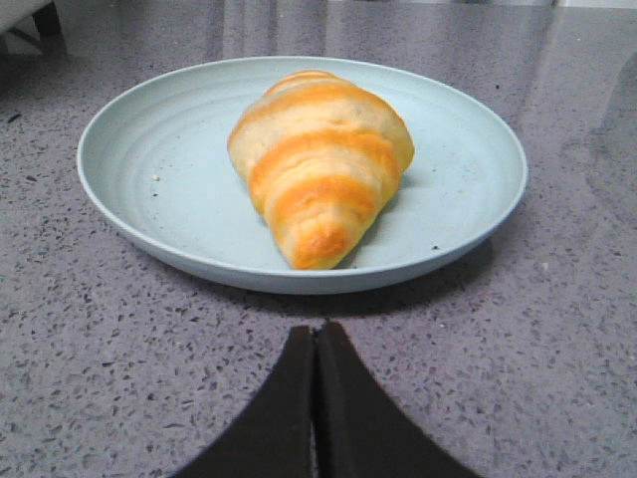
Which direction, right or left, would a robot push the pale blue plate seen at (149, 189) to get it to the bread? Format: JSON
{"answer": "right"}
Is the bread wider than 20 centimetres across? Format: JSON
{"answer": false}
